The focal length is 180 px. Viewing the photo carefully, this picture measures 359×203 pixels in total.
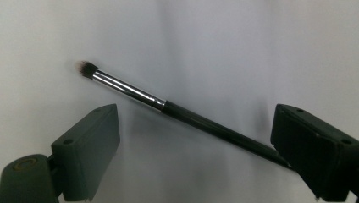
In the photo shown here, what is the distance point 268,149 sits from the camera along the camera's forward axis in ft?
0.350

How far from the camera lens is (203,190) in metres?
0.112

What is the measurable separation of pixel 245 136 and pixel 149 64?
0.070 metres

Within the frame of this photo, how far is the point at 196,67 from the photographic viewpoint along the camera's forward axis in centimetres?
10.4

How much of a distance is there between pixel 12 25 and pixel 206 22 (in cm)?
10.5

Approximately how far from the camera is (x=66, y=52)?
0.332 ft

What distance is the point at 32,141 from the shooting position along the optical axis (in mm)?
106

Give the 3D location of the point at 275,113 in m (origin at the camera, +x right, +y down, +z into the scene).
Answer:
(0.045, 0.006, 0.085)

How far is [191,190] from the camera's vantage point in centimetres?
11.2

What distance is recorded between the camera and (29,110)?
0.341 ft

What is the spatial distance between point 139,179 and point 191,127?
44mm

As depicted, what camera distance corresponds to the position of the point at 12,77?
102 mm

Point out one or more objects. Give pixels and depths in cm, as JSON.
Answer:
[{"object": "black makeup brush", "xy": [170, 105], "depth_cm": 10.2}]

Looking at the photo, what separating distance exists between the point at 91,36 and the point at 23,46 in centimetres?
3.8

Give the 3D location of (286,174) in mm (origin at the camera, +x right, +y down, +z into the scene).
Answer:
(66, 46, 113)
